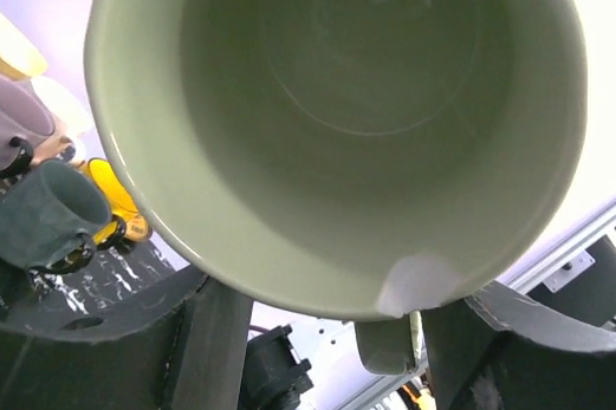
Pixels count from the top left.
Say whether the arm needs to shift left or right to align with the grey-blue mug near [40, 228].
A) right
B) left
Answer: B
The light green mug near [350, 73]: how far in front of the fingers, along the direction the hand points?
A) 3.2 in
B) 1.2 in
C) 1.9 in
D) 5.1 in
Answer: B
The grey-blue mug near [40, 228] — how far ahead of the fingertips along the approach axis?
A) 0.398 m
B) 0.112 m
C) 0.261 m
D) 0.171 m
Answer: D
